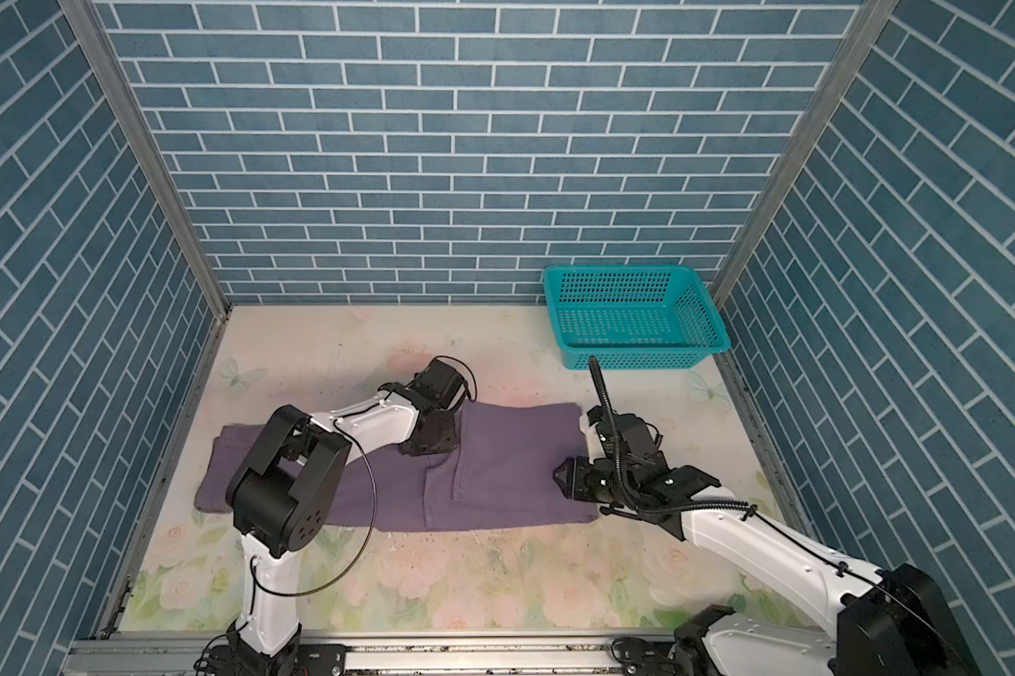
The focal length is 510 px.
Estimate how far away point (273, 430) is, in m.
0.546
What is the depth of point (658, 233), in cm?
111.5
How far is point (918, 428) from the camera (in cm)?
72.8
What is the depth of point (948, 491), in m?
0.683
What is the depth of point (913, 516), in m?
0.740
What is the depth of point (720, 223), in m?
1.090
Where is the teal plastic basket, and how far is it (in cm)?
(649, 316), 122.5 cm
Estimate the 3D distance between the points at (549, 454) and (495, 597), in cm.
26.2
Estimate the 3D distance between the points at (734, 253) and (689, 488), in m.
0.742
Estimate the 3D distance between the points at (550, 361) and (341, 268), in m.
0.523
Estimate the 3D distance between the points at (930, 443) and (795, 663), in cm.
41.0
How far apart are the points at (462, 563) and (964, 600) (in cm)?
67.2
